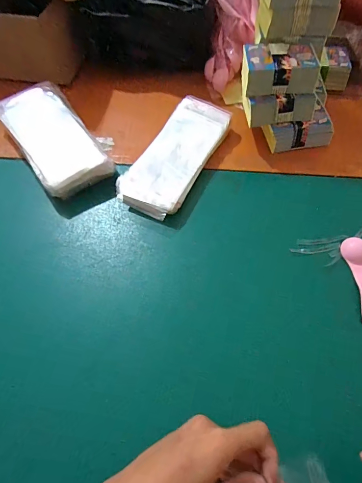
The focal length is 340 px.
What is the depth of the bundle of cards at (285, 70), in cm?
44.6
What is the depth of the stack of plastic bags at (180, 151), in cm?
46.5
